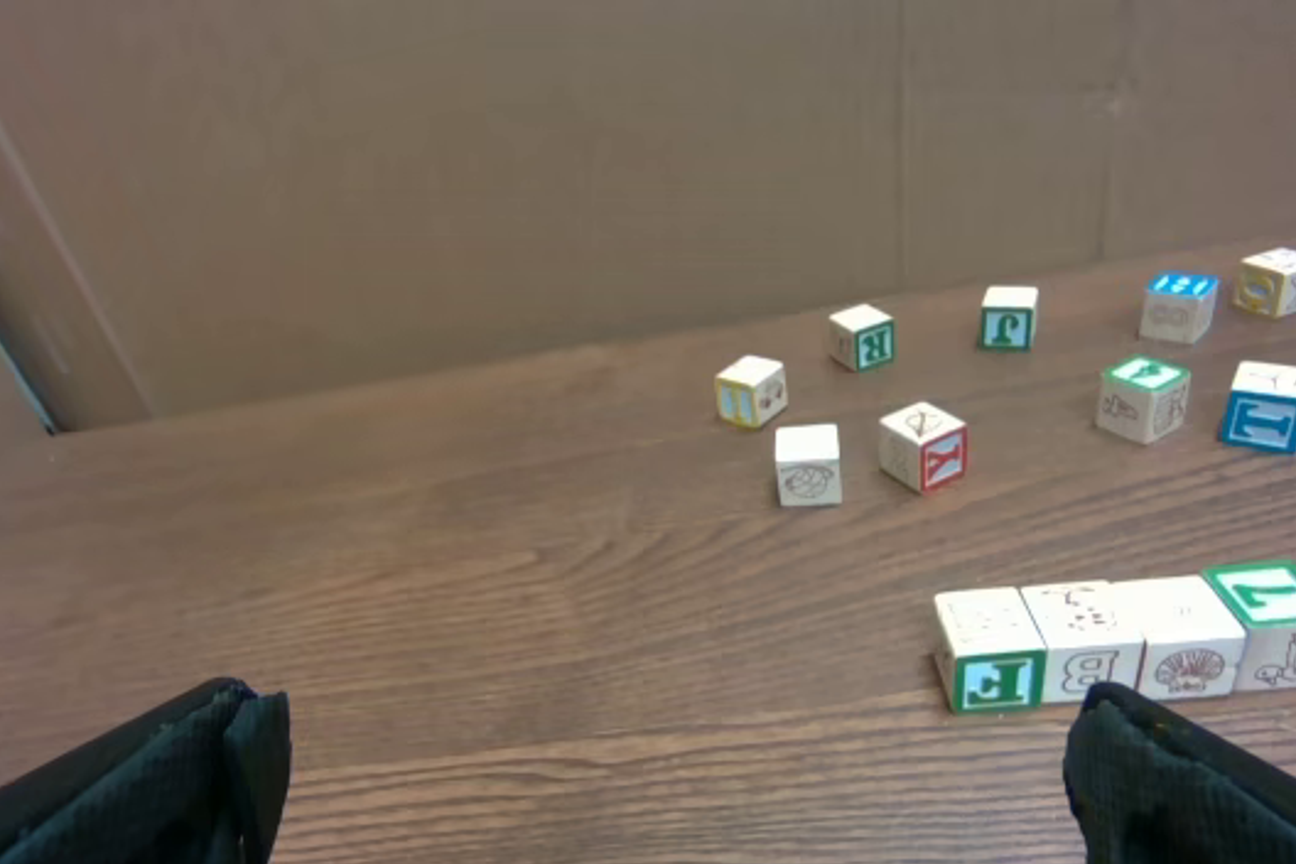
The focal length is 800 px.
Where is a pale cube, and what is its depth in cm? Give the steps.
Pixel: (1093, 639)
Edge pixels: (1047, 644), (1134, 626)
Size in the image = sqrt((1134 - 1047)^2 + (644 - 626)^2) = 89 px
True size ≈ 3.0 cm
Depth = focal length * true size / size in the image = 800 * 3.0 / 89 = 27.0 cm
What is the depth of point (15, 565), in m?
0.491
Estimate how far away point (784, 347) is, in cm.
55.8
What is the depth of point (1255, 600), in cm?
26.3
